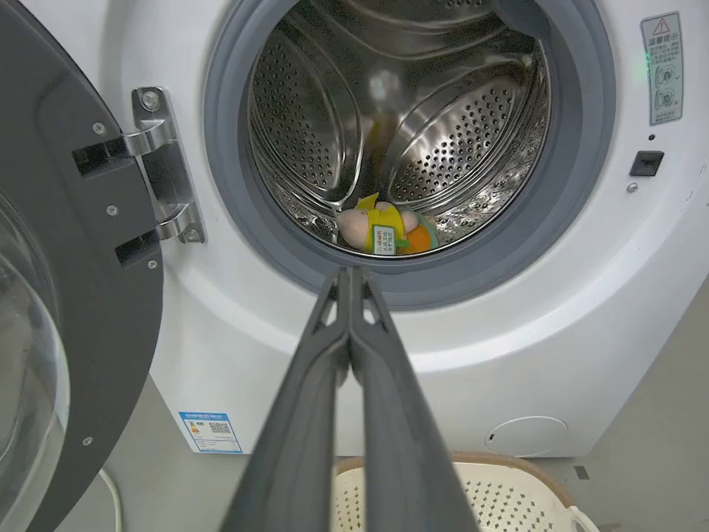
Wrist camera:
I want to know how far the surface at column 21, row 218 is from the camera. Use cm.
21.5 cm
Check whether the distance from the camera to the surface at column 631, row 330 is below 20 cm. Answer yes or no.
no
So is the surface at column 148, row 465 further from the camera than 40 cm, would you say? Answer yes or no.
yes
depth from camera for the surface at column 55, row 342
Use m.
0.193 m
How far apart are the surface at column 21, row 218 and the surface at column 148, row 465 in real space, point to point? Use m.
0.519 m
